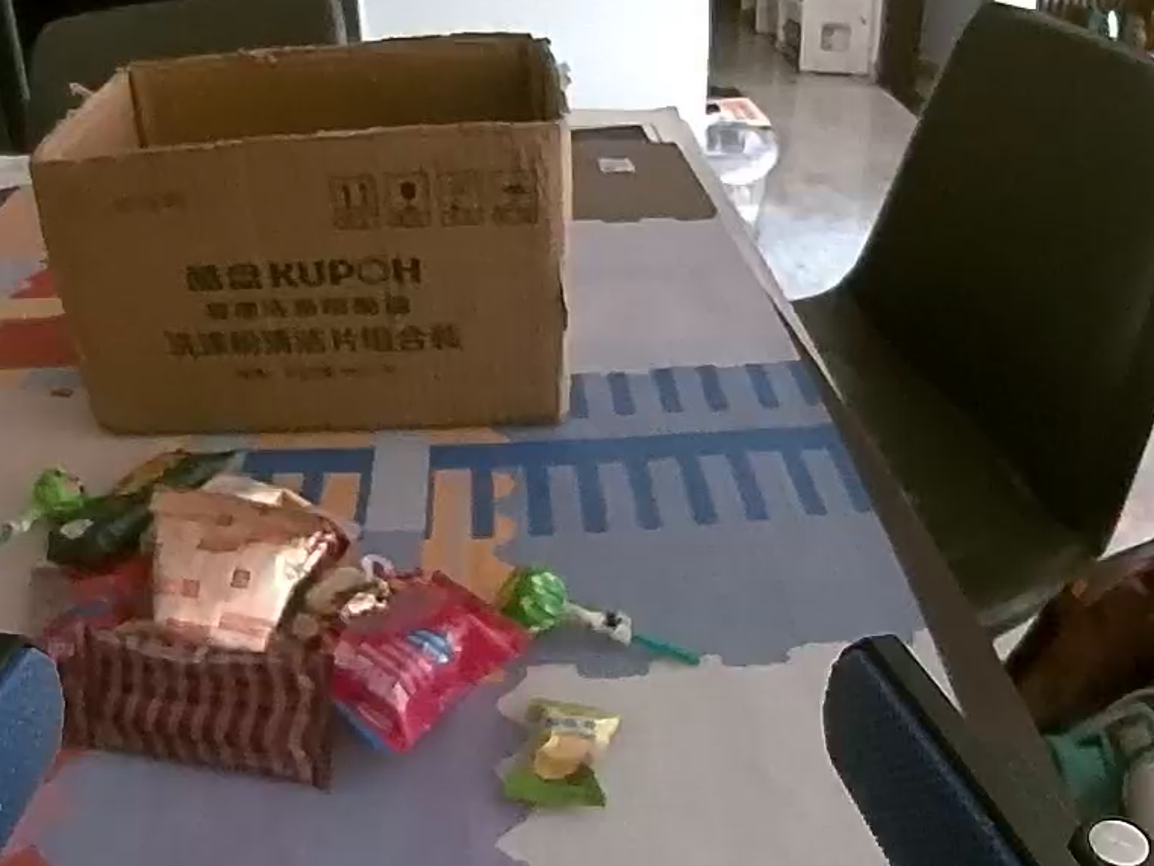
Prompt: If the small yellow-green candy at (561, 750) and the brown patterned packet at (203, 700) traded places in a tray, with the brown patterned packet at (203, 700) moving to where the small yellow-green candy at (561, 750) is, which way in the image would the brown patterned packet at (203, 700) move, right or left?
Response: Right.

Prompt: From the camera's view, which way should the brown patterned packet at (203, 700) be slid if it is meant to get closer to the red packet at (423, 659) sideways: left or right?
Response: Right.

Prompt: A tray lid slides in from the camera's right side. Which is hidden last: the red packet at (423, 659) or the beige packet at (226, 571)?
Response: The beige packet.

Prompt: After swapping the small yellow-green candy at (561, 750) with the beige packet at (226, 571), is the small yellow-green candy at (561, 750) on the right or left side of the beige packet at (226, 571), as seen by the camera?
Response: Left.

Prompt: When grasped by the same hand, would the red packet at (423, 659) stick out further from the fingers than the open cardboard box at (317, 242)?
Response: No.

